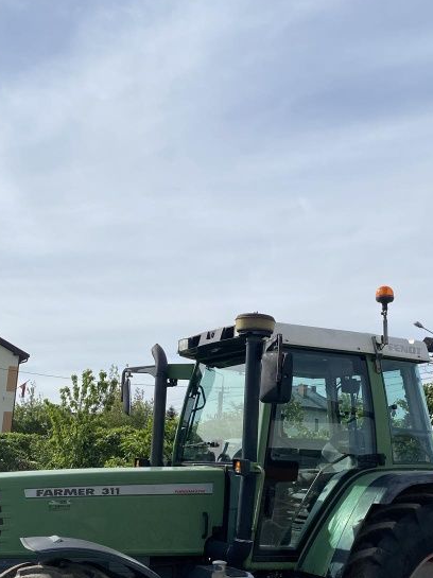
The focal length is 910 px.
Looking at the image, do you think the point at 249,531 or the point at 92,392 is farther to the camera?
the point at 92,392

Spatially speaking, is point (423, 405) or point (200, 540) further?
point (423, 405)

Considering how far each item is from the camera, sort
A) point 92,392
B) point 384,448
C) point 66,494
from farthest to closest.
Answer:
point 92,392 → point 384,448 → point 66,494

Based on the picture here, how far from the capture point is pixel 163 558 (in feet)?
17.9

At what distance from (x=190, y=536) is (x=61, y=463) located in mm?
13811

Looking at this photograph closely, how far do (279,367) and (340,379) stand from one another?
1.17 meters

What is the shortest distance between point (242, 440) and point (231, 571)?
777mm

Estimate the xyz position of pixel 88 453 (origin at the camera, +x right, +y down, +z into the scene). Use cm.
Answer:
(-268, 346, 1899)

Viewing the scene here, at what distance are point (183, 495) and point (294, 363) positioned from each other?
1124 mm

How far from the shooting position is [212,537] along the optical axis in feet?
18.1

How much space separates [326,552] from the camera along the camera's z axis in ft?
17.6

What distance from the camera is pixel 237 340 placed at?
19.8 ft

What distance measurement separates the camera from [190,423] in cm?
640

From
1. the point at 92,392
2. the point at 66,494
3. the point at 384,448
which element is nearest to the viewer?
the point at 66,494

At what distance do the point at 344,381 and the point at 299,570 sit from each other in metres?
1.29

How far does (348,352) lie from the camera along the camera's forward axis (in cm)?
611

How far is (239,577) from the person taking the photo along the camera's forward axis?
5.14 meters

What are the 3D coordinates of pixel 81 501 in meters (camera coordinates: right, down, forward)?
(-0.77, 1.20, 5.11)

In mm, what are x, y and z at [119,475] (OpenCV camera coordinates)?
(-569, 1098, 5298)

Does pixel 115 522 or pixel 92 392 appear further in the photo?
pixel 92 392

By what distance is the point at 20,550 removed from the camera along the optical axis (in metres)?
4.96

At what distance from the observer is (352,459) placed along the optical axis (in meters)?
5.95

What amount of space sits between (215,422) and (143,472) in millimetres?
902
